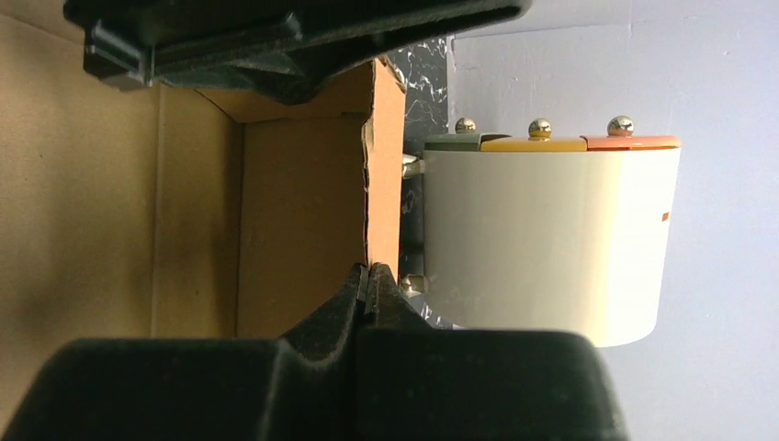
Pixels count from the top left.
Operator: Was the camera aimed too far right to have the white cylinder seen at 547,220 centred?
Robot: No
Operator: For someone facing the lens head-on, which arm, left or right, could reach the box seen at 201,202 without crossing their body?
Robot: Right
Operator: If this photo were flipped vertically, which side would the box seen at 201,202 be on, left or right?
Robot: Left
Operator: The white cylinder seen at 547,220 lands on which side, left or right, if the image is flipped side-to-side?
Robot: Left
